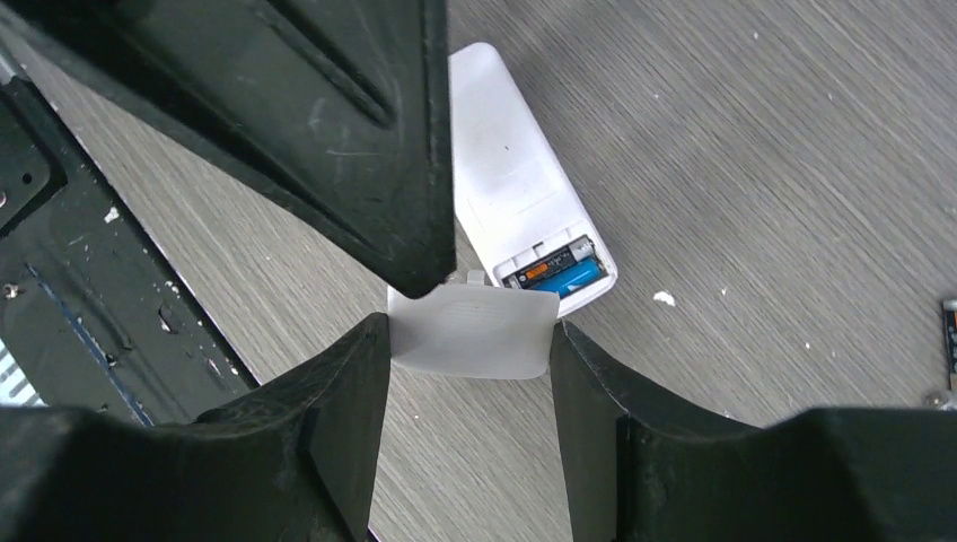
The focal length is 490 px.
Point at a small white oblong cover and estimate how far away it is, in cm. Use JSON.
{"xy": [466, 332], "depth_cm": 14.2}
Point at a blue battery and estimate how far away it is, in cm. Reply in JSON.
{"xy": [582, 273], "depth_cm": 22.6}
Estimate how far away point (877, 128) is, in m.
0.222
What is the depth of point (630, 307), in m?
0.236
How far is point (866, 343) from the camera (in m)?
0.222
